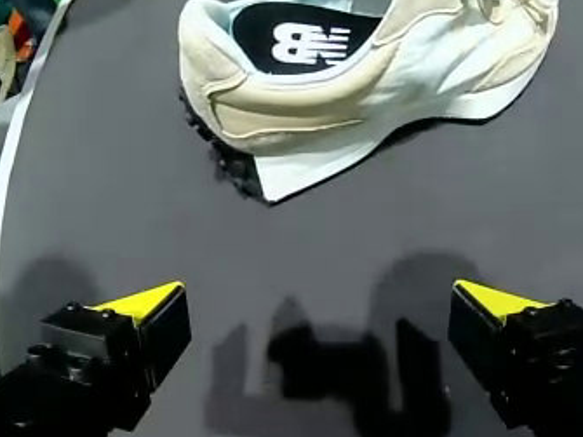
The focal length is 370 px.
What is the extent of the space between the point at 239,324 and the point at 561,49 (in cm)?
32.9

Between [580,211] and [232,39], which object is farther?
[580,211]

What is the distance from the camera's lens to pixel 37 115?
1.048 ft

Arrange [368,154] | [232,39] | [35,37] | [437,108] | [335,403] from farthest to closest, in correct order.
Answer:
[35,37], [368,154], [437,108], [335,403], [232,39]

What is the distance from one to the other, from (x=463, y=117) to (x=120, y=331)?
0.755 feet

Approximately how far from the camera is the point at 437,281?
199 mm

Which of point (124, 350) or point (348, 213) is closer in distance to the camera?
point (124, 350)

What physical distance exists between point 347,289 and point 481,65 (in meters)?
0.15

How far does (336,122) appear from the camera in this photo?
0.616ft

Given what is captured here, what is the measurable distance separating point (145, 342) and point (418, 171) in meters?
0.19

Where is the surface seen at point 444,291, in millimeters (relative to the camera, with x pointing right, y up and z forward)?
(86, -44, 197)

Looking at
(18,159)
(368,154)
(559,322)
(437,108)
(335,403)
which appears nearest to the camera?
(559,322)

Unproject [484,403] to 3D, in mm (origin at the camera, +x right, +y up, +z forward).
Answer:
(105, -110, 171)

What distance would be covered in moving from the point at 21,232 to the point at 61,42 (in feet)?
0.82

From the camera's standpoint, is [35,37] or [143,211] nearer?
[143,211]

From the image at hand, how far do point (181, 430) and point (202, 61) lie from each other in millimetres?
211

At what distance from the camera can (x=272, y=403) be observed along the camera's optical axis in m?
0.20

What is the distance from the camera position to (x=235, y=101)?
0.16m

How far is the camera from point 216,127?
0.595ft

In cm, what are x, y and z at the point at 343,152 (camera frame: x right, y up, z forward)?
(3.1, 4.0, 21.7)

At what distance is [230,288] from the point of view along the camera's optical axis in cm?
22.2

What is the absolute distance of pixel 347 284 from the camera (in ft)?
0.69

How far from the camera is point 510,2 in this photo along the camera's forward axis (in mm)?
172
